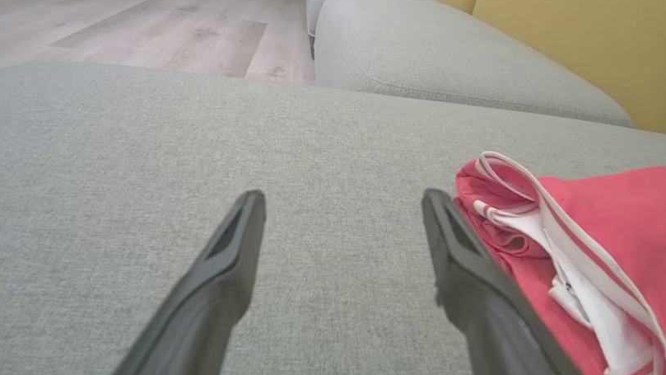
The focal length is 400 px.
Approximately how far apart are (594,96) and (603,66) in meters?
0.20

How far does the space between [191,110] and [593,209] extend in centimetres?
30.9

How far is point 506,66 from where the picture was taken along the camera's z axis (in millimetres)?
754

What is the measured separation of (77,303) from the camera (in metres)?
0.18

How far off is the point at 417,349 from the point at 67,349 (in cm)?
14.8

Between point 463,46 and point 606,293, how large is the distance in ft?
2.37

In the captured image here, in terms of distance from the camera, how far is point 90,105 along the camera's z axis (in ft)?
1.08

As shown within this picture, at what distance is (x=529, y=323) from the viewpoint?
68 mm

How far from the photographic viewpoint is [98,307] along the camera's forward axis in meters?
0.18

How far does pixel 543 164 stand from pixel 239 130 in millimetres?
260

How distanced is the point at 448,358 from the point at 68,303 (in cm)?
17.2

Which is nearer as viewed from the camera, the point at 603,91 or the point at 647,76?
the point at 647,76

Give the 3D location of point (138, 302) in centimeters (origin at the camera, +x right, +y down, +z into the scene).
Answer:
(-8.7, 5.2, 18.3)

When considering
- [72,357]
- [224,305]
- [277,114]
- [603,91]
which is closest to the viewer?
[224,305]

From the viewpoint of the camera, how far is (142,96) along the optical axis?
0.36 meters

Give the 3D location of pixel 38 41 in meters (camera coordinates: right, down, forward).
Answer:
(-1.132, -0.560, 1.502)

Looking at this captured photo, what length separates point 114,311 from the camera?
178 millimetres

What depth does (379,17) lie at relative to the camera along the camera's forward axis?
972 mm

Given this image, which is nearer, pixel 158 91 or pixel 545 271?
pixel 545 271

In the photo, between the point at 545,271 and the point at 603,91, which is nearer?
the point at 545,271

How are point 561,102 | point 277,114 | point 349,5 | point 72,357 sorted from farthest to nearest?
1. point 349,5
2. point 561,102
3. point 277,114
4. point 72,357

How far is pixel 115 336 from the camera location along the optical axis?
170mm

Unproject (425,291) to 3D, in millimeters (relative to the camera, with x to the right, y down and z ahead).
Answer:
(49, 54, 212)
